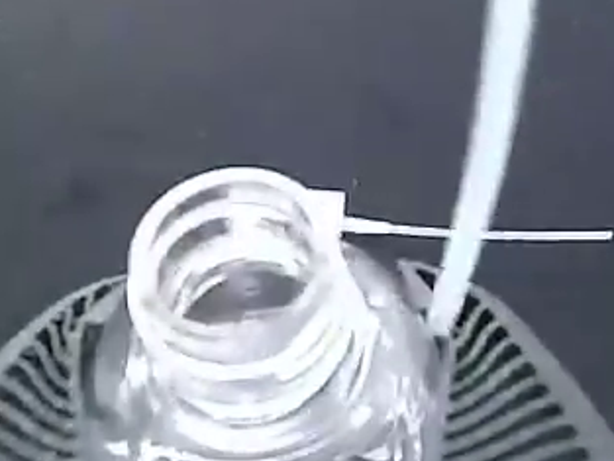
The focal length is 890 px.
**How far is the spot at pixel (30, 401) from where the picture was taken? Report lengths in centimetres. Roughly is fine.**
Roughly 10 centimetres.

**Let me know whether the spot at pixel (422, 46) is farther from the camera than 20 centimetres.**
Yes.

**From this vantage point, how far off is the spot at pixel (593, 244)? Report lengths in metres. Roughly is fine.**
Roughly 0.33 metres.

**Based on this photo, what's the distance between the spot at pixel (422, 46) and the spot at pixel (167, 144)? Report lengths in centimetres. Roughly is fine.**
Roughly 13 centimetres.

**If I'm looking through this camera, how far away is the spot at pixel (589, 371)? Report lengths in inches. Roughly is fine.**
Roughly 12 inches.

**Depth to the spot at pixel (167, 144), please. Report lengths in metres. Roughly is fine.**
Roughly 0.35 metres.

